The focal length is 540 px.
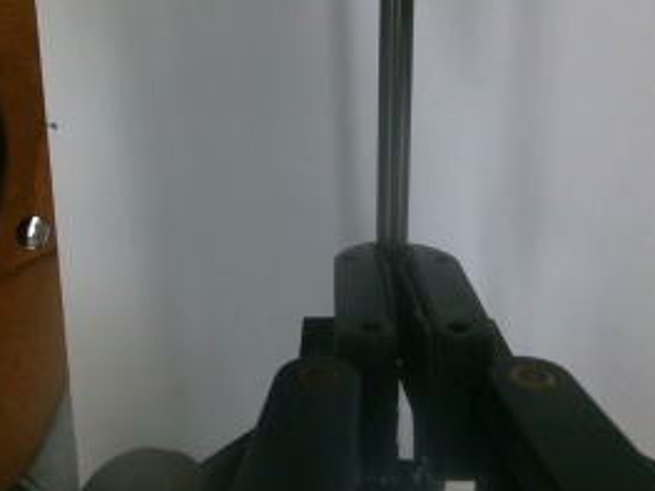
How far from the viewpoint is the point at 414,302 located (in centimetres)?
8.7

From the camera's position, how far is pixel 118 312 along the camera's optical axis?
16.8 centimetres

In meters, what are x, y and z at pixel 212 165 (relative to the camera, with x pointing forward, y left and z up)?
(0.159, 0.033, 0.023)

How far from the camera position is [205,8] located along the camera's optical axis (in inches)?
6.08

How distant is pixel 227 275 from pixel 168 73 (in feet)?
0.199

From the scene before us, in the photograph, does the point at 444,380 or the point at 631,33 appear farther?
the point at 631,33

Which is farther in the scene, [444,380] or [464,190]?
[464,190]

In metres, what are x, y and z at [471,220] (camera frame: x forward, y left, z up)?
(0.151, -0.041, 0.007)

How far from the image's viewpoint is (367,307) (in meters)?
0.084

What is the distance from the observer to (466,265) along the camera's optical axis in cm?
15.3

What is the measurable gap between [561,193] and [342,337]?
0.097 meters

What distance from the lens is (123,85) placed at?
0.160 meters

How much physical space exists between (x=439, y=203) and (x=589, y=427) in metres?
0.098

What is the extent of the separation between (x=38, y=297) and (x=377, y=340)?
0.207m

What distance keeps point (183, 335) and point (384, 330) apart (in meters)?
0.104

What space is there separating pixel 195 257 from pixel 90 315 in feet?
0.127

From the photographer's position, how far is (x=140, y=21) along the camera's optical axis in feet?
0.515

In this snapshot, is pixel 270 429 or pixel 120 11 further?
pixel 120 11

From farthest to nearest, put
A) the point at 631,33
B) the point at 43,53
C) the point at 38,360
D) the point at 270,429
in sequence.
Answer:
the point at 38,360, the point at 43,53, the point at 631,33, the point at 270,429

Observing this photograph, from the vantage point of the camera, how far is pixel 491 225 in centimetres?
15.0

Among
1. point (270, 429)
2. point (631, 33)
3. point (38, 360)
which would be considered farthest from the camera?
point (38, 360)

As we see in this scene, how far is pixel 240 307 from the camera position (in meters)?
0.163

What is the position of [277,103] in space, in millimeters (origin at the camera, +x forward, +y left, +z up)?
(155, 14, 40)
